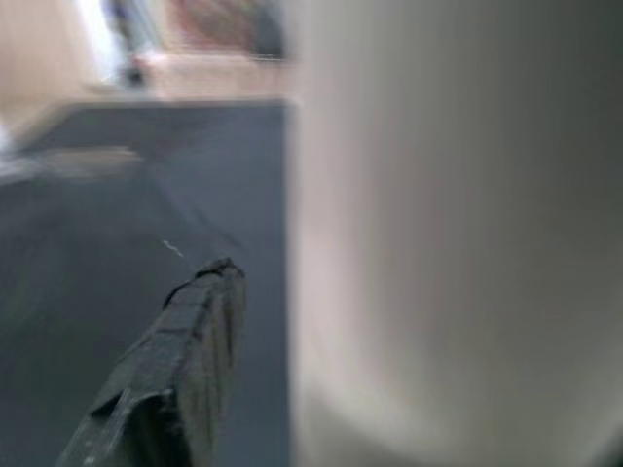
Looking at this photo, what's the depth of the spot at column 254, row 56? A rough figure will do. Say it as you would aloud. eight hundred seventy-eight millimetres
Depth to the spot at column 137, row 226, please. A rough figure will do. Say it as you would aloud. three hundred thirty millimetres
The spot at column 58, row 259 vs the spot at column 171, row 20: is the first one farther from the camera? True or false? false
